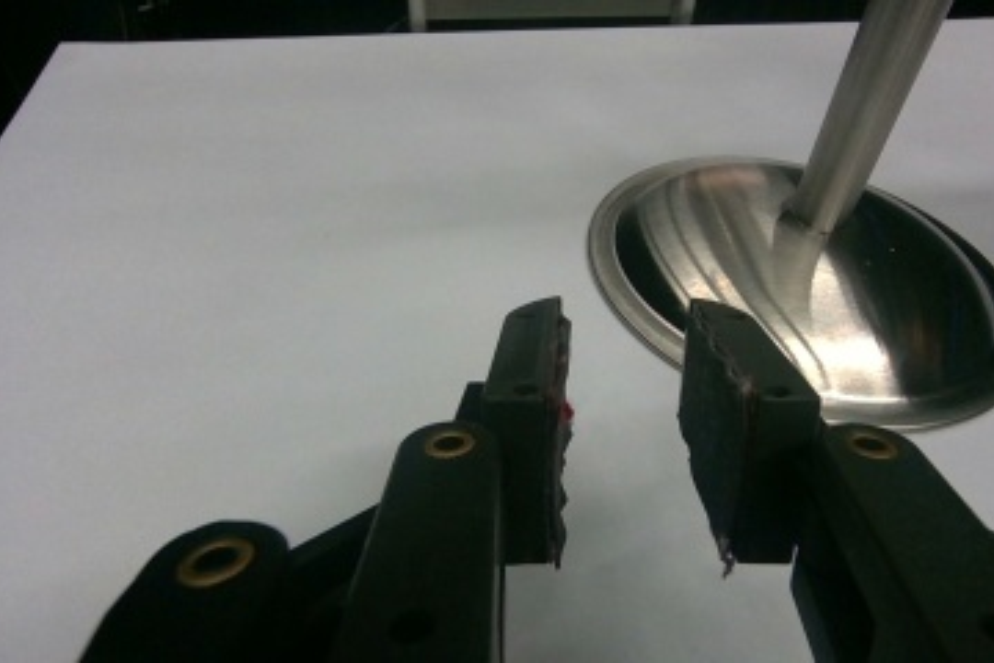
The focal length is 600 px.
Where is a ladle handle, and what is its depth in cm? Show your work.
Position in the image: (843, 153)
Endpoints: (835, 92), (892, 119)
Size in pixels = √((892 − 835)² + (119 − 92)²) = 63 px
True size ≈ 1.8 cm
Depth = focal length × true size ÷ size in pixels = 600 × 1.8 ÷ 63 = 17.1 cm
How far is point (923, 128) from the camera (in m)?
0.31
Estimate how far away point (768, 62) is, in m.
0.36
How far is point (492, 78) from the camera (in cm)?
31.1
